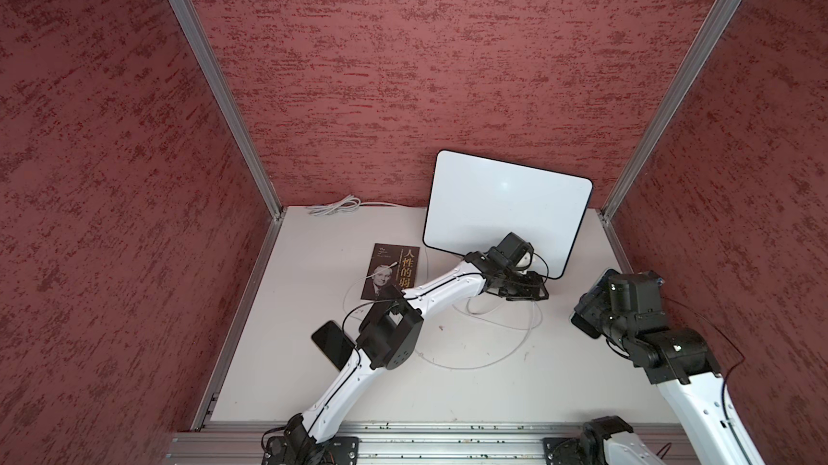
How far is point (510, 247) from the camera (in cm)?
75.6
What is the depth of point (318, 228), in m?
1.19
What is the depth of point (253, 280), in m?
1.10
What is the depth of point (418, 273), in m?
1.06
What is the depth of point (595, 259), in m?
1.11
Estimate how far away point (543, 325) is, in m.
0.95
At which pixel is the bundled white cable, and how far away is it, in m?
(347, 203), 1.224 m
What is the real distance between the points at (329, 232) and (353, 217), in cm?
9.9
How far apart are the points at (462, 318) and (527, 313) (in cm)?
19.2
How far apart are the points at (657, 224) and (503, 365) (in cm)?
61.9
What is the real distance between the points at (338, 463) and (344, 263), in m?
0.54
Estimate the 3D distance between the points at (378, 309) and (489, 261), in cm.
27.4
